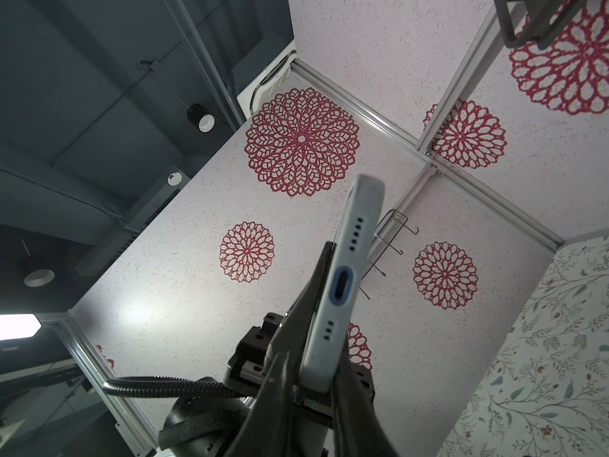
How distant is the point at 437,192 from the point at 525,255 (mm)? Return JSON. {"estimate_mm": 275}
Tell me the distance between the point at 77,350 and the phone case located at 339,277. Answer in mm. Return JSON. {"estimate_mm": 958}
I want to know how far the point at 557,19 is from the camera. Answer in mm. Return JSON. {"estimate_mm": 298}
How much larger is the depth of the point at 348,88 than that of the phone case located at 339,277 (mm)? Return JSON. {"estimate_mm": 733}
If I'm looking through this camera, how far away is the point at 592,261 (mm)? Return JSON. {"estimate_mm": 496}
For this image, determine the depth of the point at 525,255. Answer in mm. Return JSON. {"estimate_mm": 681}
